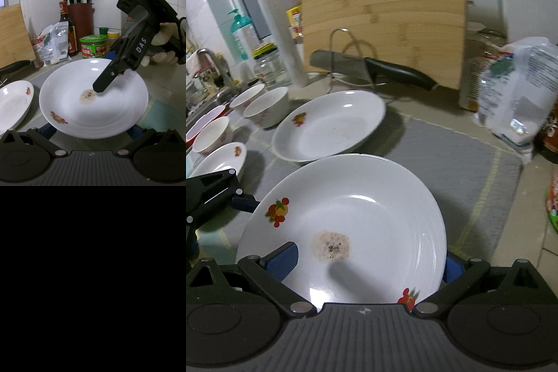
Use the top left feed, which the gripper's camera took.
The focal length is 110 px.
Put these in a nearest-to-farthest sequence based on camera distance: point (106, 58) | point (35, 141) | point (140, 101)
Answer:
point (35, 141)
point (140, 101)
point (106, 58)

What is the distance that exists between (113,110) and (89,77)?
0.09 m

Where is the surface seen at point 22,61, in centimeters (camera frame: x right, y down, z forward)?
(-21.8, -9.9, 27.0)

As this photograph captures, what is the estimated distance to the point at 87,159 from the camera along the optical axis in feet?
0.17

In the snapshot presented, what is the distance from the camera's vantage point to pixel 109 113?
16.0 cm

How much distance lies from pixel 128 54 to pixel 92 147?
13.4cm

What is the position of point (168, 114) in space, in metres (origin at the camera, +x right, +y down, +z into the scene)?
(0.158, 0.043, 0.177)

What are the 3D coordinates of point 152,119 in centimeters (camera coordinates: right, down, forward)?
(11.2, 4.9, 17.5)

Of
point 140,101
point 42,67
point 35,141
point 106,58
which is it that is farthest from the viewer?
point 42,67

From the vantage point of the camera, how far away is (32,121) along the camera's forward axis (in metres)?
0.18

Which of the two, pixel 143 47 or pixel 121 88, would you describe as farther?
pixel 121 88

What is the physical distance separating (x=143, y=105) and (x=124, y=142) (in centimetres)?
6.4

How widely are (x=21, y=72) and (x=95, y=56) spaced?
0.31 meters

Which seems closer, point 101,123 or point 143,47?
point 143,47

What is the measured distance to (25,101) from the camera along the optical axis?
221 mm

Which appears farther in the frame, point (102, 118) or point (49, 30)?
point (49, 30)

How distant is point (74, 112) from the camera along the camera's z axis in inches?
6.40

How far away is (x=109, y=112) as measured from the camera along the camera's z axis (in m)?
0.16

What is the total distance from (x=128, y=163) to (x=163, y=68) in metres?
0.39

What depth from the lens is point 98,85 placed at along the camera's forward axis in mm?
148

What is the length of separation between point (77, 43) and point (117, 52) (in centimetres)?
26.8

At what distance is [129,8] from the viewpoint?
0.474 ft

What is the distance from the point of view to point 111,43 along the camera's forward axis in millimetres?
378
